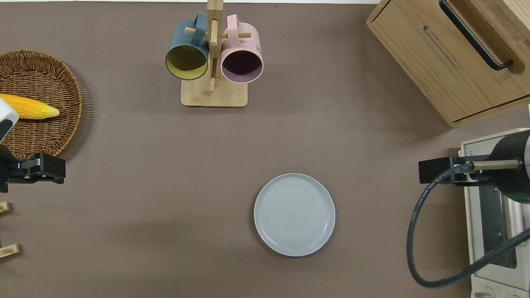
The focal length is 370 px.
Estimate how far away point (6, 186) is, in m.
0.60
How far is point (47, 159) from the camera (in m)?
0.52
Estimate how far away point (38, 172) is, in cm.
50.0
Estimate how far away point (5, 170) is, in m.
0.47
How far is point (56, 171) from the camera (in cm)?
52.9
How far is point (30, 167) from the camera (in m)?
0.50
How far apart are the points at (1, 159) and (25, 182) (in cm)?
7.2
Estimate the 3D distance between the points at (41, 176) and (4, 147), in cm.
7.4
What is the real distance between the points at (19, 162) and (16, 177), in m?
0.03
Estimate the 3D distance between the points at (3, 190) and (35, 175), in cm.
10.1
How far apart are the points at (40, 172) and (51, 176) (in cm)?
4.8
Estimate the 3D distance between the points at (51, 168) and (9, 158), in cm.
5.5
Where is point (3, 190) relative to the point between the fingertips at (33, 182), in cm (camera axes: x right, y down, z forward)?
-4.2, 1.2, -1.0
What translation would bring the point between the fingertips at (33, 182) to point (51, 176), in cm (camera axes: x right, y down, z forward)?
5.2, -1.4, -4.8
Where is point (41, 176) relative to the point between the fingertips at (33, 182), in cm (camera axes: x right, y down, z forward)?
4.3, -1.5, -5.9
